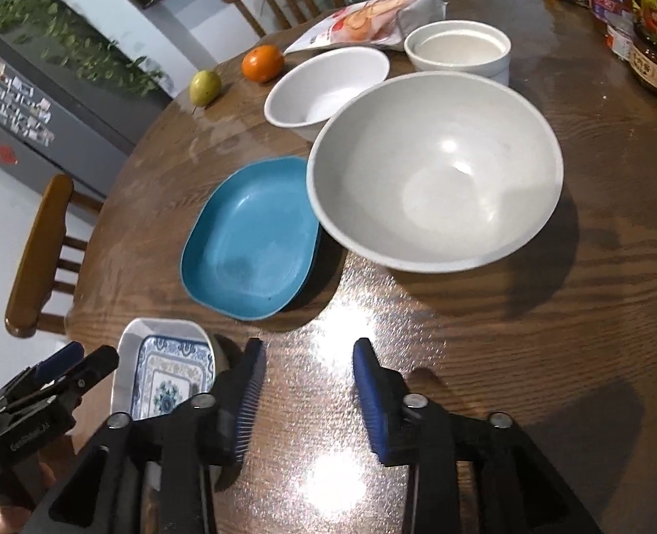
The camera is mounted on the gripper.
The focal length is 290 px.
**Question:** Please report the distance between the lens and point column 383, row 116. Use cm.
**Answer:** Looking through the camera, point column 383, row 116 is about 17.8 cm away.

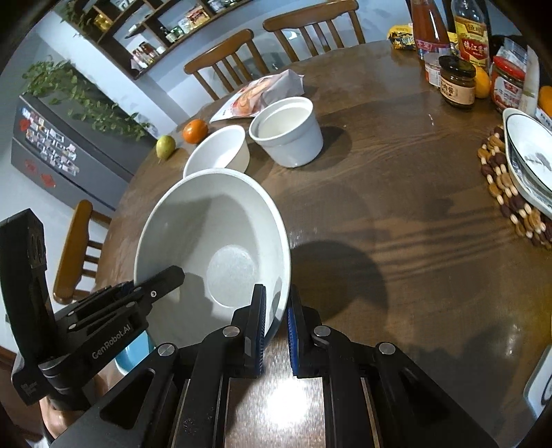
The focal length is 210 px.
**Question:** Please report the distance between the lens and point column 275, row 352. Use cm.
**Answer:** Looking through the camera, point column 275, row 352 is about 17.9 cm away.

